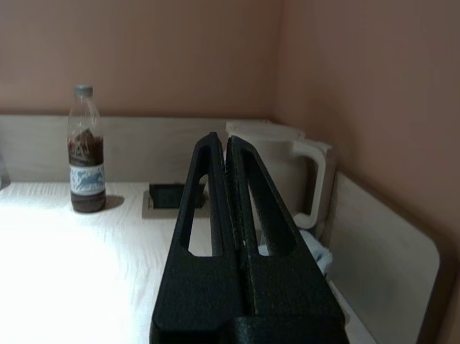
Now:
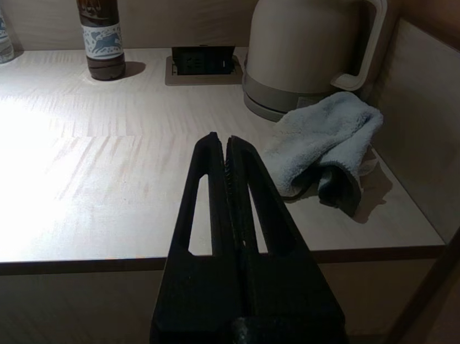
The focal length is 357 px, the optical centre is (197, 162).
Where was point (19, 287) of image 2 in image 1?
out of view
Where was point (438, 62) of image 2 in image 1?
[369, 210]
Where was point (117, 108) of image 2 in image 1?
[96, 240]
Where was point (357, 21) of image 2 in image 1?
[305, 171]
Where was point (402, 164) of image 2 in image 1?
[356, 296]
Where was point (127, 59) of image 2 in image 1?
[107, 193]
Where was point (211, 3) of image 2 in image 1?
[185, 146]
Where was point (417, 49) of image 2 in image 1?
[353, 197]
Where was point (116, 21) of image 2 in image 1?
[100, 162]
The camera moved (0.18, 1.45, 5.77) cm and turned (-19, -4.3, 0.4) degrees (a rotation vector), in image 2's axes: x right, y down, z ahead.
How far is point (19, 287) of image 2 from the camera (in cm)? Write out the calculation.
Match in image 1: out of view, so can't triangulate
Depth ≈ 33.6 cm
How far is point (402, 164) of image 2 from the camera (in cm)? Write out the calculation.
Match in image 1: (356, 296)
Lens distortion: small
Corrected for the turn = (356, 296) rotated by (19, 4.3, -0.4) degrees = (378, 173)
Parallax in x = 378 - 402 = -24 px
Pixels from centre = 378 - 197 = 181 px
Depth = (focal length · move right - pixels from centre · move ahead) / parallax = (357 · 0.18 - 181 · 5.77) / (-24) = (64.26 - 1044.37) / (-24) = -980.11 / (-24) = 40.8 cm
